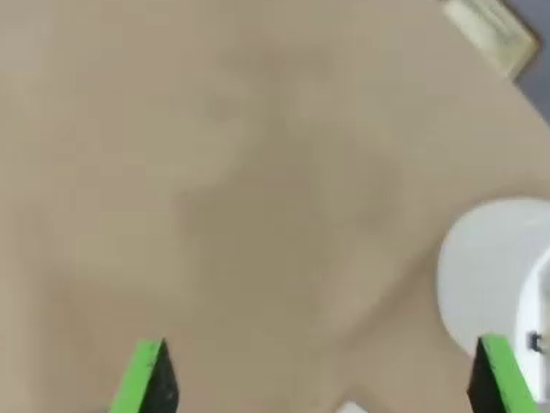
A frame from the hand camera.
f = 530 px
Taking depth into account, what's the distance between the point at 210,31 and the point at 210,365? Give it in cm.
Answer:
25.7cm
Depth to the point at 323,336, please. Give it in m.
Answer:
0.412m
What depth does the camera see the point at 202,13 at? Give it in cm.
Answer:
37.4cm
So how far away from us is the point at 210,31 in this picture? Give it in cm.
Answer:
37.6cm
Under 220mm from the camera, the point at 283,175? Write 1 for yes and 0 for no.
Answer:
0
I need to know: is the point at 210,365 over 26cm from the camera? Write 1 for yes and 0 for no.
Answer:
1
